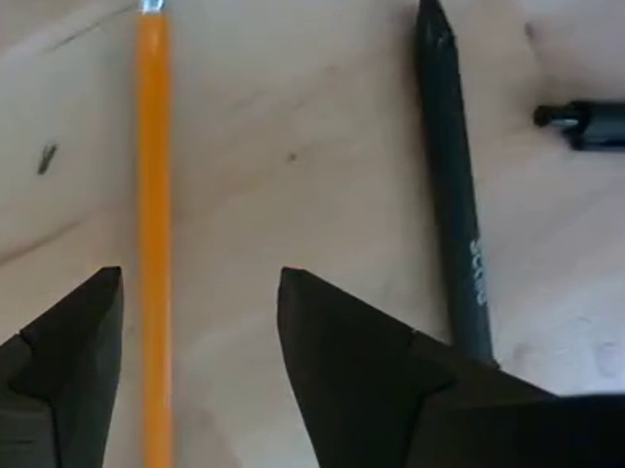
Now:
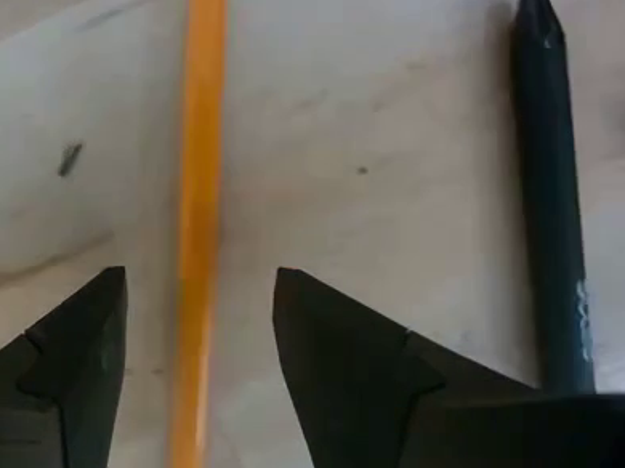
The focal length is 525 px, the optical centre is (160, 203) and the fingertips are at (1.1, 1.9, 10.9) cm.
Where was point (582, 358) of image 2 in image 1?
[477, 303]
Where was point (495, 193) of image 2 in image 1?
[406, 171]
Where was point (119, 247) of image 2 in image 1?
[93, 228]
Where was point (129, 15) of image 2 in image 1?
[87, 37]
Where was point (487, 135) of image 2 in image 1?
[397, 123]
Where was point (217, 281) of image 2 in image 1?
[174, 253]
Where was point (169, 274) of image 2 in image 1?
[134, 250]
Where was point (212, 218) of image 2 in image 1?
[168, 202]
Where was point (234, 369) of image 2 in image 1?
[192, 324]
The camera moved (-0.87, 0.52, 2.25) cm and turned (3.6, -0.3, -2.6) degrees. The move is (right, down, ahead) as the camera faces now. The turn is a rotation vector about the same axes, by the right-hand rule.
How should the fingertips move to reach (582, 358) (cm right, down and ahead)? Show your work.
Match in image 1: (477, 303)
Lens distortion: small
With the camera's turn undone = (477, 303) rotated by (-3.6, 0.3, 2.6) degrees = (480, 353)
Parallax in x = 480 - 582 = -102 px
Pixels from centre = 480 - 160 = 320 px
Depth = (focal length · move right - pixels from centre · move ahead) / parallax = (525 · (-0.87) - 320 · 2.25) / (-102) = (-456.75 - 720) / (-102) = -1176.75 / (-102) = 11.5 cm
Right of the camera ≈ 9.4 cm
Down from the camera ≈ 3.5 cm
Offset = (right, down, depth) - fingertips = (9.4, 3.5, 11.5) - (1.1, 1.9, 10.9) = (8.3, 1.6, 0.6) cm
Between the fingers? no
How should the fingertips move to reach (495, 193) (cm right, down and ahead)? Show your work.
Match in image 1: (406, 171)
Lens distortion: small
With the camera's turn undone = (406, 171) rotated by (-3.6, 0.3, 2.6) degrees = (410, 215)
Parallax in x = 410 - 495 = -85 px
Pixels from centre = 410 - 160 = 250 px
Depth = (focal length · move right - pixels from centre · move ahead) / parallax = (525 · (-0.87) - 250 · 2.25) / (-85) = (-456.75 - 562.5) / (-85) = -1019.25 / (-85) = 12.0 cm
Right of the camera = (x - centre x) · depth / focal length = (495 - 160) · 12.0 / 525 = 7.7 cm
Down from the camera = (y - centre y) · depth / focal length = (193 - 203) · 12.0 / 525 = -0.2 cm
Offset = (right, down, depth) - fingertips = (7.7, -0.2, 12.0) - (1.1, 1.9, 10.9) = (6.6, -2.1, 1.1) cm
Between the fingers? no
